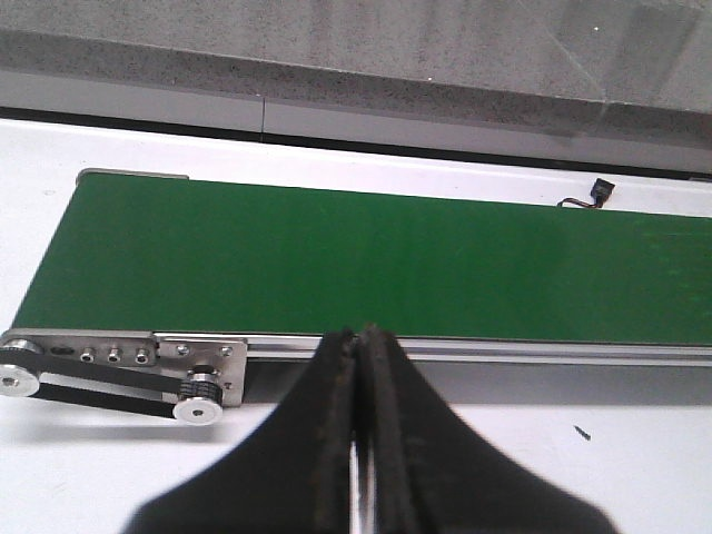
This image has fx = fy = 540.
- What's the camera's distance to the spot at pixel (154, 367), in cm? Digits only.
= 32.3
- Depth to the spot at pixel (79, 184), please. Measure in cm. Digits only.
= 40.1
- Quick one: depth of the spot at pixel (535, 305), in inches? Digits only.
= 15.1
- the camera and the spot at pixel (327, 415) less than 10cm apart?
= Yes
